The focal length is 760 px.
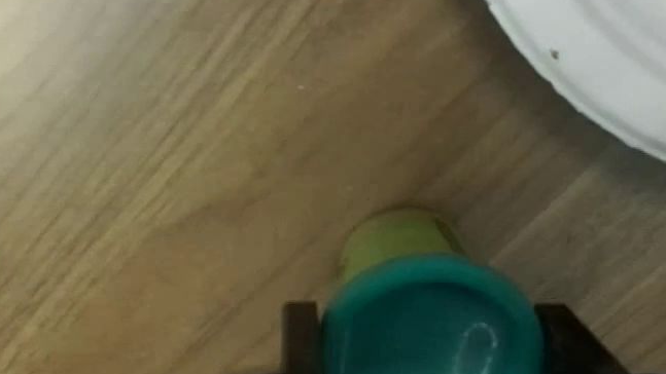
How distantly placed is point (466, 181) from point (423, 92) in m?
0.027

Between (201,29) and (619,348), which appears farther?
(619,348)

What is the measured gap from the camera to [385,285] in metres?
0.160

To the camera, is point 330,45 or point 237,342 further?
point 237,342

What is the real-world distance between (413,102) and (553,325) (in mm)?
71

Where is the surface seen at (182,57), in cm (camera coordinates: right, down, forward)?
(-3.9, -3.3, 19.4)

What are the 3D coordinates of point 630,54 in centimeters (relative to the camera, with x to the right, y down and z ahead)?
(6.8, -3.0, 18.1)

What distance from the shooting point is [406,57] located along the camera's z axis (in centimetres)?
19.5

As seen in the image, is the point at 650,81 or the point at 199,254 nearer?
the point at 650,81

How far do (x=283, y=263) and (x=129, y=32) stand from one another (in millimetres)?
74

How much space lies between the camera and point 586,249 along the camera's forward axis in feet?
0.698

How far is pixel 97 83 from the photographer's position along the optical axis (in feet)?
0.642

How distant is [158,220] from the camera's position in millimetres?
208

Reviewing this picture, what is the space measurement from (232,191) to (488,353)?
82 millimetres

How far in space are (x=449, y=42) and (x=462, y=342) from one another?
76mm

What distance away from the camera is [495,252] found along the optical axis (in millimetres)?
213

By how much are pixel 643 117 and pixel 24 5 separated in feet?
0.503

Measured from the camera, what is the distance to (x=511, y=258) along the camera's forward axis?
0.213 metres

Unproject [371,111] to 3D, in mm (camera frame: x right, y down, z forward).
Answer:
(10, -19, 199)

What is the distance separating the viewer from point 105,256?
211 millimetres

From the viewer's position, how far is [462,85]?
19.8 centimetres
